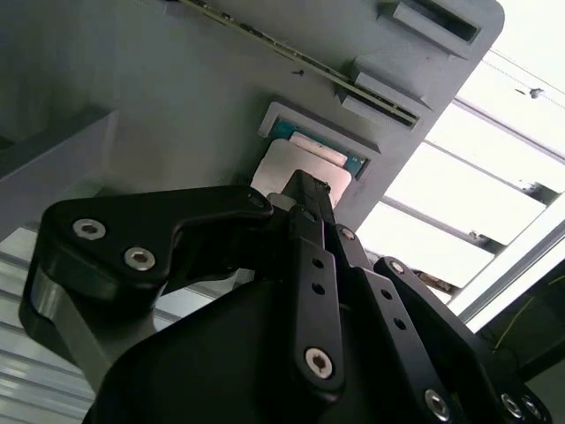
> I want to know how far point (493,224) is from the camera.
7.9 inches
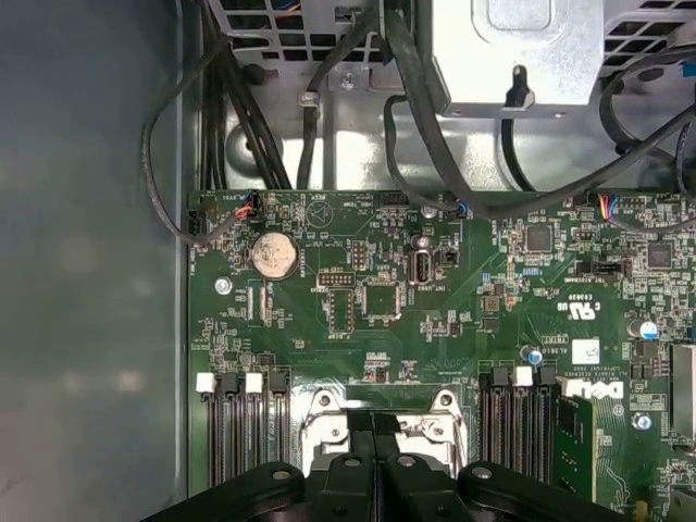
> I want to know how far point (571,165) is from the camera.
8.5 inches
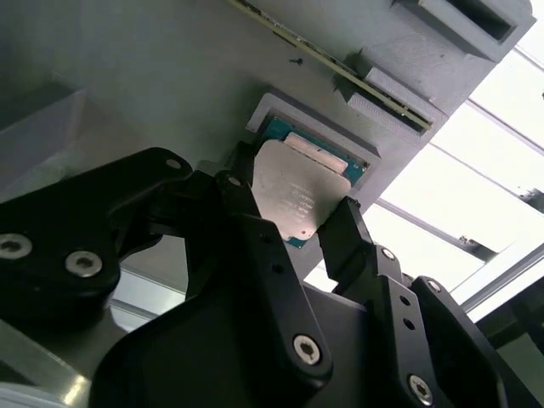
> I want to know how far point (93,275) is from the camera.
2.4 inches
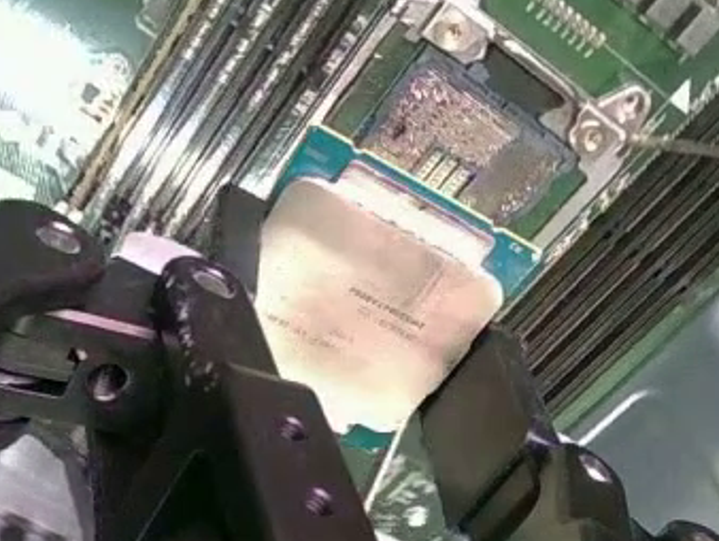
> I want to know how far point (681,280) is from the camera.
9.9 inches
